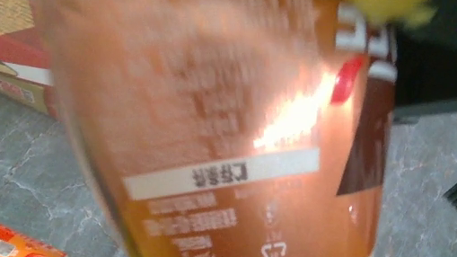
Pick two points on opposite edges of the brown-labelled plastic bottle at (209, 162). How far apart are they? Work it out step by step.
Real size ≈ 4.9 cm
Endpoints: (81, 162), (385, 162)
Size in pixels = 385 - 81 = 304 px
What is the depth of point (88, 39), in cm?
4.4
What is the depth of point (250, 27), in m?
0.043
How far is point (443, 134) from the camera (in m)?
0.461
